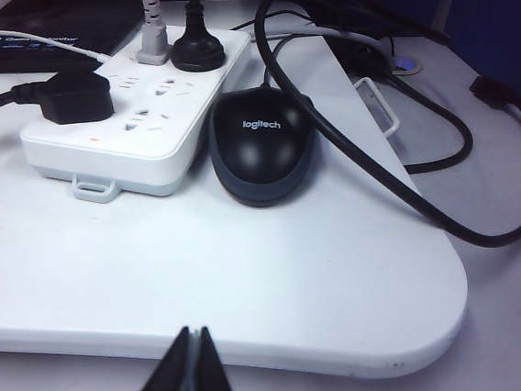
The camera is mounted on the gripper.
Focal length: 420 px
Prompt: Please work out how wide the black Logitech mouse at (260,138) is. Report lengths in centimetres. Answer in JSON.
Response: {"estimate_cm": 6.0}

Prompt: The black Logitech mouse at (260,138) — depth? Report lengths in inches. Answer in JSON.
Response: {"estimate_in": 8.6}

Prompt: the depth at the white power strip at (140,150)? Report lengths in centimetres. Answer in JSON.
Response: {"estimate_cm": 21.6}

